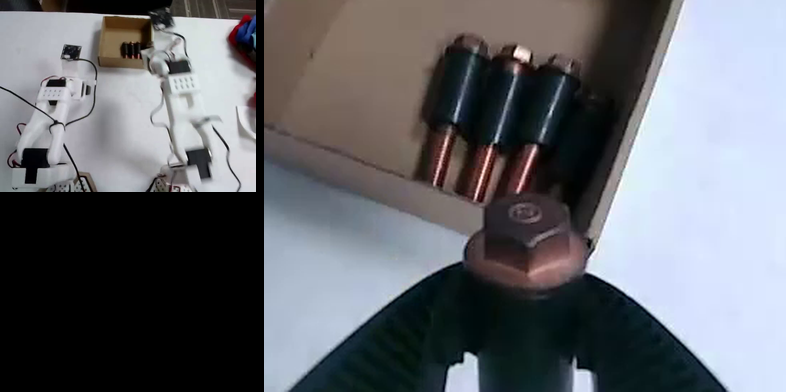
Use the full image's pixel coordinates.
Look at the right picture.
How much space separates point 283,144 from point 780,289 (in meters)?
0.211

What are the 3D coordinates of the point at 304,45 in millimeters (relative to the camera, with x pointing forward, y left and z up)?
(294, 99, 68)

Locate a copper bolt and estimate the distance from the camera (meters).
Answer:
(525,236), 0.114 meters

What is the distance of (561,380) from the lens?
0.427 ft

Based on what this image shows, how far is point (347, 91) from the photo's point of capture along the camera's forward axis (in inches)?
11.53

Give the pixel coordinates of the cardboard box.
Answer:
(309, 141)

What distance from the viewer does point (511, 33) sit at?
311 millimetres

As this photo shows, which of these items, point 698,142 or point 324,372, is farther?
point 698,142

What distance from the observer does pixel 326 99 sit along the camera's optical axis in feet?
0.955

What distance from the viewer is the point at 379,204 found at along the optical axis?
0.274 meters

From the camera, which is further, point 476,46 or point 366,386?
point 476,46

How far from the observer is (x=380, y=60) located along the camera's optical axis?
0.298 m

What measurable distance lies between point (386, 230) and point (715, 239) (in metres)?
0.141

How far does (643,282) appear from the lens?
0.891ft

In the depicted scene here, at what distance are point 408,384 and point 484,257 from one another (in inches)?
1.12

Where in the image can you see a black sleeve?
(525, 385)

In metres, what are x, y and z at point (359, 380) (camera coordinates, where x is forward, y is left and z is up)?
(0.099, 0.025, -0.028)

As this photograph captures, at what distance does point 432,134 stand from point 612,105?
8.1cm

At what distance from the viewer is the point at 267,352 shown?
0.250 meters
